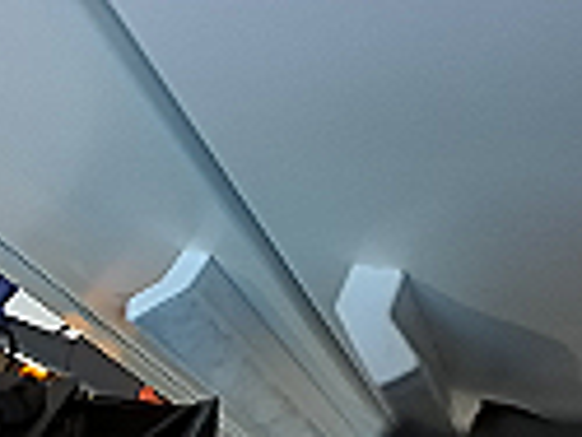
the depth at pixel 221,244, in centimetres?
12.8 centimeters

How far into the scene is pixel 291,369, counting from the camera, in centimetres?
17.0 centimeters

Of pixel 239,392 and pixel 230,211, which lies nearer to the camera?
pixel 230,211

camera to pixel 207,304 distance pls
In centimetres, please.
13.7 centimeters

